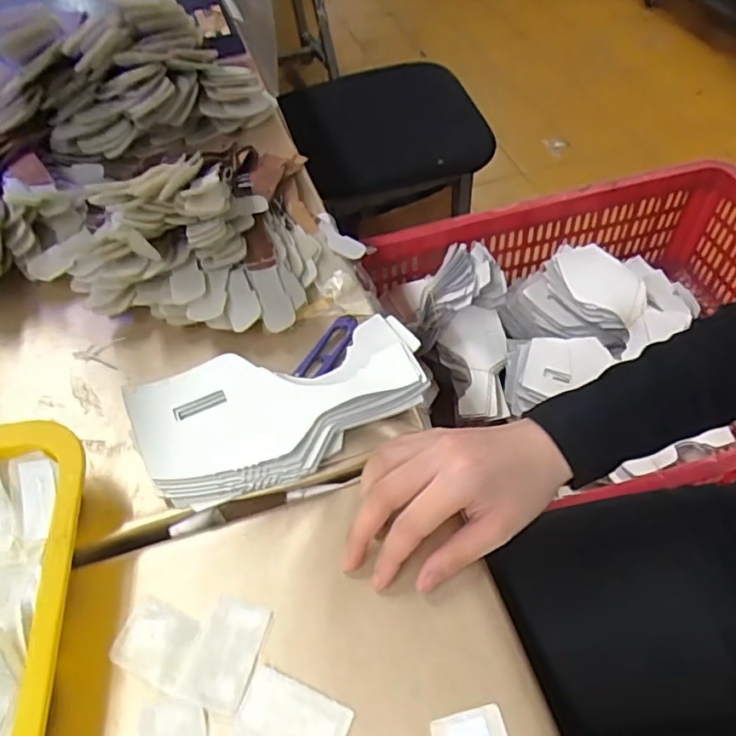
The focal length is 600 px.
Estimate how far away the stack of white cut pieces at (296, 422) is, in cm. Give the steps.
Opposite edges: (138, 453), (423, 369)
Real size ≈ 20.0 cm
Size in pixels = √((423 − 138)² + (453 − 369)²) = 297 px
Depth = focal length × real size / size in pixels = 600 × 20.0 / 297 = 40.4 cm
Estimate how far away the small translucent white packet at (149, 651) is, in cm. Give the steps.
Opposite edges: (177, 608), (137, 679)
Real size ≈ 4.4 cm
Size in pixels = √((177 − 137)² + (679 − 608)²) = 81 px
Depth = focal length × real size / size in pixels = 600 × 4.4 / 81 = 32.6 cm
